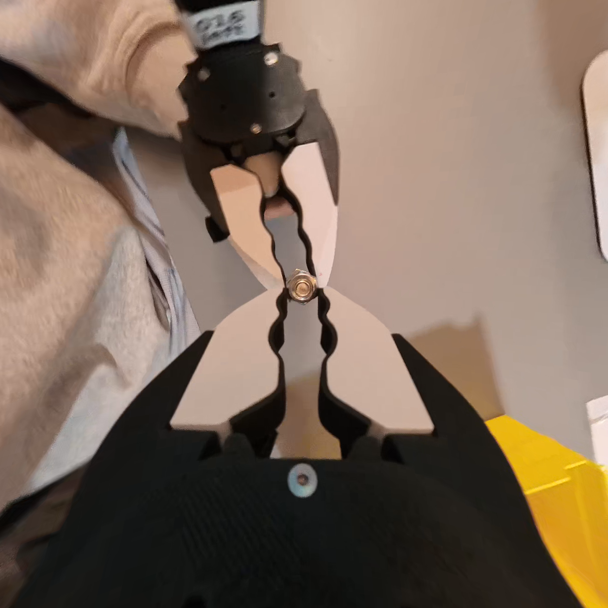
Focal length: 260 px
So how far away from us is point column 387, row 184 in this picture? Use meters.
approximately 0.282 meters
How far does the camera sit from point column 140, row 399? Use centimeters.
approximately 7.0 centimeters
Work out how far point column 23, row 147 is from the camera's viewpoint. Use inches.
approximately 9.7 inches
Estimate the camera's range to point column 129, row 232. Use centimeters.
approximately 28.4 centimeters
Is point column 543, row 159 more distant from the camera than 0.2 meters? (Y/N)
Y
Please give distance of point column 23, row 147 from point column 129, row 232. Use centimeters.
approximately 11.3 centimeters
